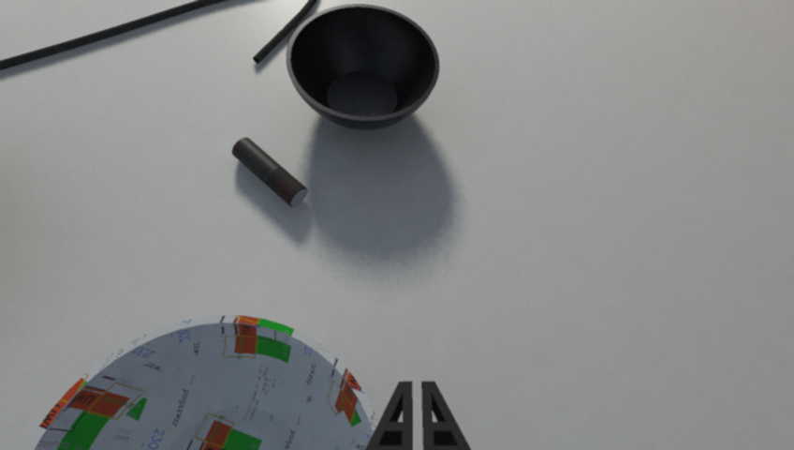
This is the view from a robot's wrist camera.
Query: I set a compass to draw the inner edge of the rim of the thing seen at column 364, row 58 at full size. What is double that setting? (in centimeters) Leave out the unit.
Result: 9
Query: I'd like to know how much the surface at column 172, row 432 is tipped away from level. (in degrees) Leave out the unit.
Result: 39
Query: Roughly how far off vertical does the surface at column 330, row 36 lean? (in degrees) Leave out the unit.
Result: 28
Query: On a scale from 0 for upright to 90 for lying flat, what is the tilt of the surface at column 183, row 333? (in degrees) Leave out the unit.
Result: 15
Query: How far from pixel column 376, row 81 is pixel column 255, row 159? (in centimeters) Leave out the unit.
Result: 10
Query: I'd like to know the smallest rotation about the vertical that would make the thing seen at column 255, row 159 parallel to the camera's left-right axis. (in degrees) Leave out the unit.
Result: 41
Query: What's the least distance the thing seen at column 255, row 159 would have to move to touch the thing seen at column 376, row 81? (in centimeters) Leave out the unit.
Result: 4
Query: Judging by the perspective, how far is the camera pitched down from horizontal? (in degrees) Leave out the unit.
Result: 65
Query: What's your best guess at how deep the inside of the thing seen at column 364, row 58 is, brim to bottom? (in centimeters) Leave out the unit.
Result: 3
